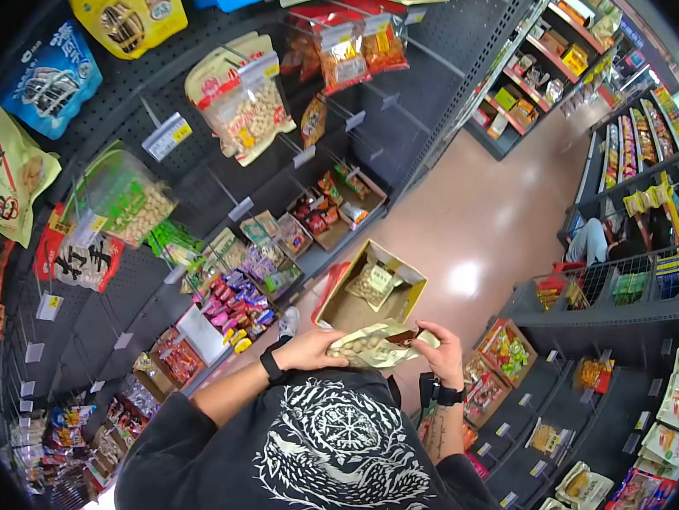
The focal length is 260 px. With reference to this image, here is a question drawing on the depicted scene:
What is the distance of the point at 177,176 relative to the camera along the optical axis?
56.8cm

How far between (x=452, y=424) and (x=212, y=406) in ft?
1.396

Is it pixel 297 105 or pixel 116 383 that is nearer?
pixel 297 105

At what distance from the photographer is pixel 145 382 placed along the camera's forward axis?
3.541 ft

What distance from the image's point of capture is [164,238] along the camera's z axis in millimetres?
548

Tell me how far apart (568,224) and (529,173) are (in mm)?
585

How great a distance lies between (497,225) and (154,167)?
2276 mm

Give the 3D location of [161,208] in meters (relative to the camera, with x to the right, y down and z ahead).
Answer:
(-0.396, -0.106, 0.476)

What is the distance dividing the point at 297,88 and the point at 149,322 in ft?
3.469

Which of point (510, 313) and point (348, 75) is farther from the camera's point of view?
point (510, 313)

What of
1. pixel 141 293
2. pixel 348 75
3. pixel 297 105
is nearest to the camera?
pixel 348 75

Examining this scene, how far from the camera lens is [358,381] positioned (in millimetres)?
495

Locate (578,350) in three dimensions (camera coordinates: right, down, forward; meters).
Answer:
(1.200, 0.473, 0.823)

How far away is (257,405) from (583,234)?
220.0 centimetres

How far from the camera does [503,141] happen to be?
163.5 centimetres

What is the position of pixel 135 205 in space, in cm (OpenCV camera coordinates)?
(-41.8, -10.3, 40.5)

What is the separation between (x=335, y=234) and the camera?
1.344m

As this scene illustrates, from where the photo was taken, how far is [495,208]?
184.0cm

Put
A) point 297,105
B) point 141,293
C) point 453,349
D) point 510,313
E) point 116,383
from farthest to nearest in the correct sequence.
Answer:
point 510,313
point 116,383
point 141,293
point 297,105
point 453,349

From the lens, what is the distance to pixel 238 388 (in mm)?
372

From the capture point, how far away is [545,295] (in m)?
1.284

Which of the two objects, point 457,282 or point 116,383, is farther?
point 457,282

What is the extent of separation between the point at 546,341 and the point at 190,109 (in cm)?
184.7
